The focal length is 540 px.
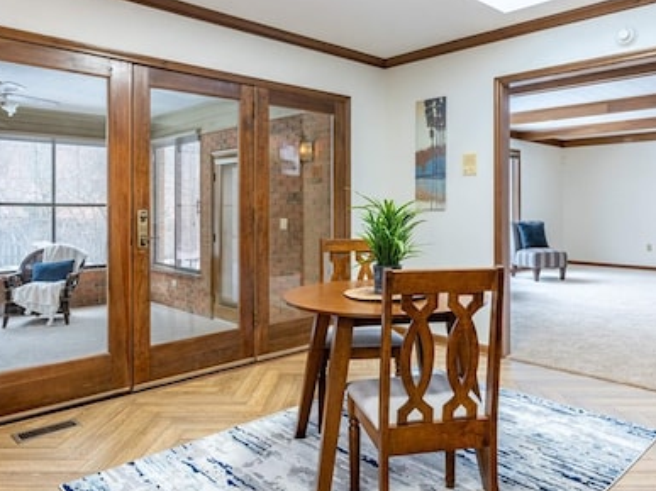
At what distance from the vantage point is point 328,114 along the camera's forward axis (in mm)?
4261

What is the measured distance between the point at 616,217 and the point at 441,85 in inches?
257

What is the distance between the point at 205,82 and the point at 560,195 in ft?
26.8

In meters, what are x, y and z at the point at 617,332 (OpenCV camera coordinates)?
(2.49, 0.75, 4.51)

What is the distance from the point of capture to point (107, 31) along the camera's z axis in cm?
309

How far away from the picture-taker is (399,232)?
232 centimetres

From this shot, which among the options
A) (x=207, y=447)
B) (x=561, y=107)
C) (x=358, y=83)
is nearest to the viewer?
(x=207, y=447)

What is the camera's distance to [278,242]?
4016mm

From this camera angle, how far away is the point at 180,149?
3.47 metres

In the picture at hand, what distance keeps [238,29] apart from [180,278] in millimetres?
1708

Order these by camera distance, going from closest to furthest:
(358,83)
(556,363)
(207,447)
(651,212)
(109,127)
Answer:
(207,447), (109,127), (556,363), (358,83), (651,212)

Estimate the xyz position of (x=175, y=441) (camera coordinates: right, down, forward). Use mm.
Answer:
(-712, 919, 2678)

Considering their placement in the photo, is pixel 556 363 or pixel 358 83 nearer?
pixel 556 363

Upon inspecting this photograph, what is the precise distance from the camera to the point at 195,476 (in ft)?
7.59

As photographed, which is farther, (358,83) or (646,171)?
(646,171)

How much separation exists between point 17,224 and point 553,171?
898 cm

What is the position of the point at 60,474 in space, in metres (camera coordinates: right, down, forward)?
(-1.09, 0.93, 2.37)

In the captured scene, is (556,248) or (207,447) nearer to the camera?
(207,447)

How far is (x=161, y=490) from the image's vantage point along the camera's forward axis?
2.21m

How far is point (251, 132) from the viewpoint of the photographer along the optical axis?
12.3 ft

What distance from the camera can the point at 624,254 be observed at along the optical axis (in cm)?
911

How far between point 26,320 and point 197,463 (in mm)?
1276

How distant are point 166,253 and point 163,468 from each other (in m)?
1.42
